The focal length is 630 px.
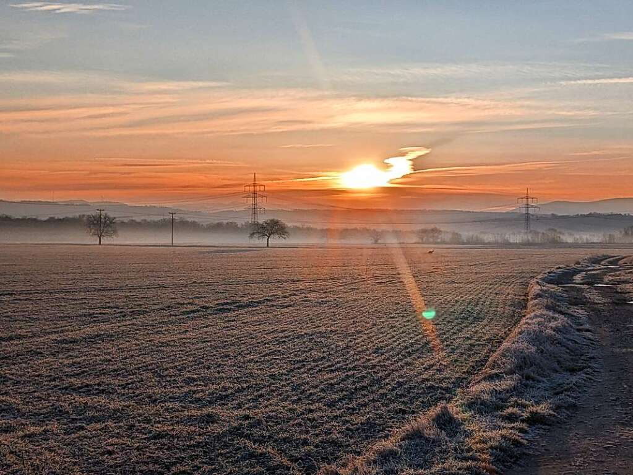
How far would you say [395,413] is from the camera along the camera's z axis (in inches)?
530

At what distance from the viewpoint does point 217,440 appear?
1185cm

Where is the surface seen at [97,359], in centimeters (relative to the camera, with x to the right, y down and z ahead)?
(-657, 365, 1880)

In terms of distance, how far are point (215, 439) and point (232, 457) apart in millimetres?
1005

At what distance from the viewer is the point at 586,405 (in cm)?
1387

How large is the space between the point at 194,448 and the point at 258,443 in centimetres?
118

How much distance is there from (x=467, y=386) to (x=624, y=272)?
164 feet

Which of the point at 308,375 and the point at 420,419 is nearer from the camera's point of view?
the point at 420,419

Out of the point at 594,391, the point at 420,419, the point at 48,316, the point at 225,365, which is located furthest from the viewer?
the point at 48,316

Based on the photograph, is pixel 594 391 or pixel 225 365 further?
pixel 225 365

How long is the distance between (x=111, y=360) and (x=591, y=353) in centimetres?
1494

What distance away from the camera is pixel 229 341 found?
2217 cm

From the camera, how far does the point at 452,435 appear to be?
1172 cm

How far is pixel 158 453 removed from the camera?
11.1 meters

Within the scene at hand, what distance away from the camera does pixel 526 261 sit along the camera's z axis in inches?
3142

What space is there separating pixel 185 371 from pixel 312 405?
16.3 feet

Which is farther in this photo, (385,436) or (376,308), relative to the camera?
(376,308)

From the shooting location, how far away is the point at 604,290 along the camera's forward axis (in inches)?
1652

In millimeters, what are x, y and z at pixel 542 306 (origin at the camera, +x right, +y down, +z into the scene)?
(11042, 3358, 30656)

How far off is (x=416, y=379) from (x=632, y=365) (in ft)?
21.5

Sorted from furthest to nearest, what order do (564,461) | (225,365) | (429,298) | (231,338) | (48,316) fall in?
(429,298)
(48,316)
(231,338)
(225,365)
(564,461)

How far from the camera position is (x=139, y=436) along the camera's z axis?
12.0 metres

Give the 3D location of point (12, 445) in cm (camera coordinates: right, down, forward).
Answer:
(-555, 380, 1145)
